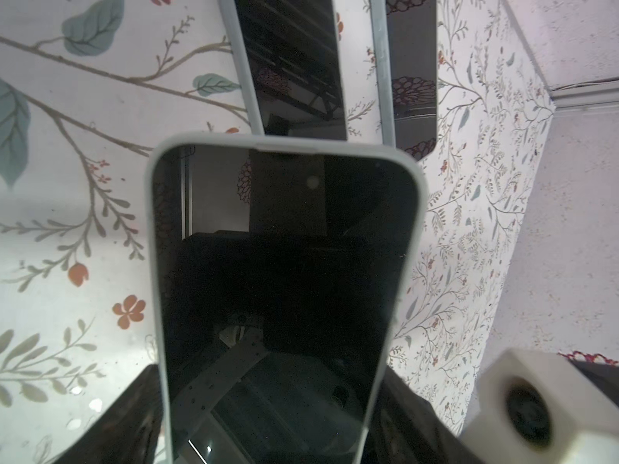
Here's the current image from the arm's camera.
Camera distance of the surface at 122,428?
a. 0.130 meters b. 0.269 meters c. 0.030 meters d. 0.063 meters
d.

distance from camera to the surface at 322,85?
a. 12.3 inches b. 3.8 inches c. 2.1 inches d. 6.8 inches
d.

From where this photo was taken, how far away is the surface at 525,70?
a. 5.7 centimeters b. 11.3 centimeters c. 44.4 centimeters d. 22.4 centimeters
c.

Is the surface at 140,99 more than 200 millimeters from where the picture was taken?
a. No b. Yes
a.

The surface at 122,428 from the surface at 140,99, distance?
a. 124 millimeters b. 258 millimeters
a.

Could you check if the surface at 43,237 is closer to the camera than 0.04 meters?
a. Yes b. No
b.

